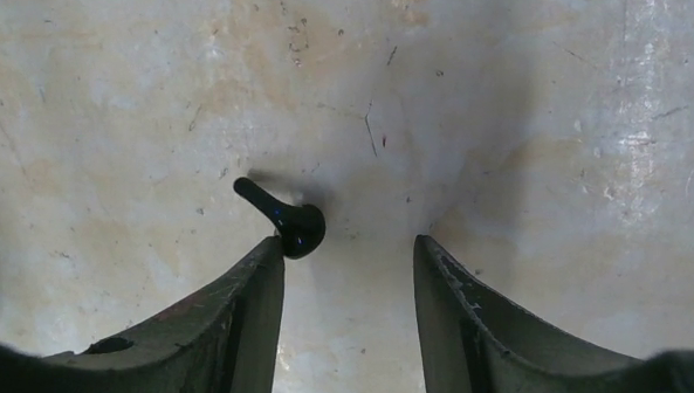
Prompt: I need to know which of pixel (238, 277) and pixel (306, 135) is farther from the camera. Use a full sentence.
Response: Given pixel (238, 277) and pixel (306, 135), the farther one from the lens is pixel (306, 135).

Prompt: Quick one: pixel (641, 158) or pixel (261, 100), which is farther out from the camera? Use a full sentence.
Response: Looking at pixel (261, 100) and pixel (641, 158), the one further back is pixel (261, 100).

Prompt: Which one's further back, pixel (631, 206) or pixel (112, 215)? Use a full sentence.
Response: Of pixel (631, 206) and pixel (112, 215), the camera is farther from pixel (112, 215).

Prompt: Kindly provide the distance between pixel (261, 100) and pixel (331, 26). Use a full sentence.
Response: The vector from pixel (261, 100) to pixel (331, 26) has a length of 0.031 m.

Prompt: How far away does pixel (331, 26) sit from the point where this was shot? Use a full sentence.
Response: Measured from the camera, pixel (331, 26) is 0.134 m away.

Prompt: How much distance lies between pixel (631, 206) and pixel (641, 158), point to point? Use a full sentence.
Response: Measured in 3D, the distance from pixel (631, 206) to pixel (641, 158) is 0.013 m.

